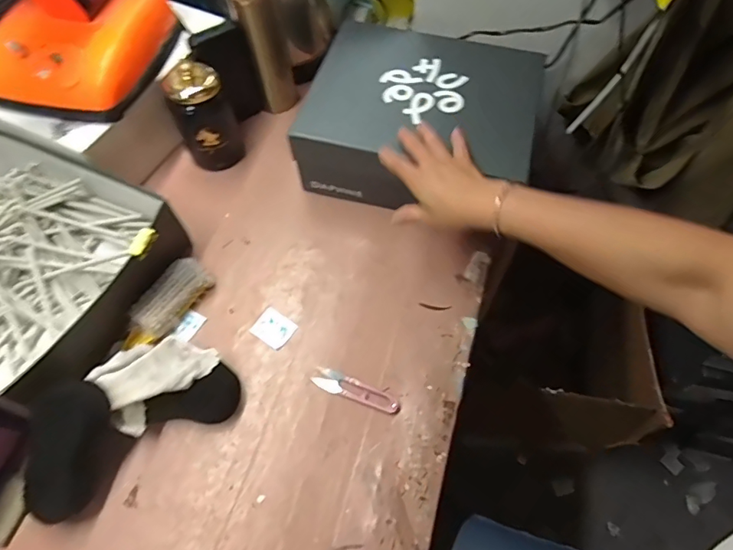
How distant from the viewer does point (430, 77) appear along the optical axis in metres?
0.640

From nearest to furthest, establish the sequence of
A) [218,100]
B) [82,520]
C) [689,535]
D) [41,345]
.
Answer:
[82,520]
[41,345]
[218,100]
[689,535]

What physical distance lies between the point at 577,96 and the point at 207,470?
73.8cm

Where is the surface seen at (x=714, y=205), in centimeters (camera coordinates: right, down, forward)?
(51.0, -10.2, 69.0)

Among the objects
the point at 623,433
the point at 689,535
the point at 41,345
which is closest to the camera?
the point at 41,345

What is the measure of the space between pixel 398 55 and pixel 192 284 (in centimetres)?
40.7

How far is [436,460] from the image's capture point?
1.741 ft

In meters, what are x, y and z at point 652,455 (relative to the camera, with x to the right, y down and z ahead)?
(0.709, 0.444, 1.203)

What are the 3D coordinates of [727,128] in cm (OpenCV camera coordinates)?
(48.0, -19.5, 62.0)

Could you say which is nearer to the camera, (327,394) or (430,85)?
(327,394)

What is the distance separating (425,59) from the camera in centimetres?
65.2

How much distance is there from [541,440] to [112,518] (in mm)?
769

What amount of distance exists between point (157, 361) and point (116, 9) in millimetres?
434

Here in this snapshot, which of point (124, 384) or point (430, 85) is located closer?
point (124, 384)

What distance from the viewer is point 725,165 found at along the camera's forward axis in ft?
2.113

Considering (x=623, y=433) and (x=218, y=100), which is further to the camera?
(x=623, y=433)

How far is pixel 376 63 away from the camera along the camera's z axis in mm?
655

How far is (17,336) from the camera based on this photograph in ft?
1.922

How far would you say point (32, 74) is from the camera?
59.3 cm

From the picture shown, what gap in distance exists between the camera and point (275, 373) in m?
0.584

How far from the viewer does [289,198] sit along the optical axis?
705mm

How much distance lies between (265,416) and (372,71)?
45.6 cm

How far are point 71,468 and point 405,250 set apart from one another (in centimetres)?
43.3
